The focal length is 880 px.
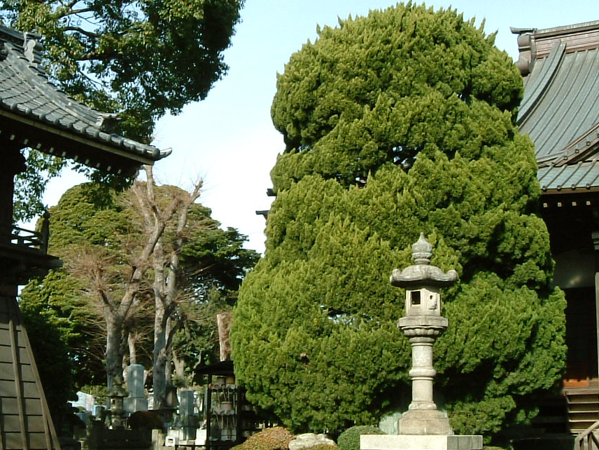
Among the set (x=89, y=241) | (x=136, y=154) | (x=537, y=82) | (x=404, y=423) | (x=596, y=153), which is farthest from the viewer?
(x=89, y=241)

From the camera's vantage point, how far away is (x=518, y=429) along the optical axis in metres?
17.6

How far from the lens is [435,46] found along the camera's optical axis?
15.9m

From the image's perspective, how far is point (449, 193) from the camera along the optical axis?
15292 millimetres

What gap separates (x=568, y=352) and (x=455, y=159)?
6487 millimetres

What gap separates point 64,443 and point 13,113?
25.0 ft

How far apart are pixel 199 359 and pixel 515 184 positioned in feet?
106

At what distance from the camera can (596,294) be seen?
17.2 metres

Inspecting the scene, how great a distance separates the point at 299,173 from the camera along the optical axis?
16.1 meters

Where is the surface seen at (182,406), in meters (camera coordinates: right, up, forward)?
(-4.46, -6.96, 33.28)

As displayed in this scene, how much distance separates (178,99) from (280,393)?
925cm

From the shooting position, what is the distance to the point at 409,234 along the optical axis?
1508cm

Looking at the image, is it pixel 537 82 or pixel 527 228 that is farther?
pixel 537 82

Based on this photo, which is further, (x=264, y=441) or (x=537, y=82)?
(x=537, y=82)

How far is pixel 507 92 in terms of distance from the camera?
16453mm

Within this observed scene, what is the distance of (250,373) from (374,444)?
485 centimetres

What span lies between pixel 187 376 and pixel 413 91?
3376cm

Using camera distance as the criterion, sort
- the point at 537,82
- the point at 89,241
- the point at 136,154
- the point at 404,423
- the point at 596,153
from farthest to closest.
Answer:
the point at 89,241 → the point at 537,82 → the point at 596,153 → the point at 136,154 → the point at 404,423

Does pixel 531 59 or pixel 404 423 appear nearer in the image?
pixel 404 423

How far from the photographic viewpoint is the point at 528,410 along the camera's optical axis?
15.8 metres

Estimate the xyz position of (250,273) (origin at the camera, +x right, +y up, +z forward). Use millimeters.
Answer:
(-898, -884, 16160)

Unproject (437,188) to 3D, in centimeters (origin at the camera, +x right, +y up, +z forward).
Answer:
(234, 61, 1525)

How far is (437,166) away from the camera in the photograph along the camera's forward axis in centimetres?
1526
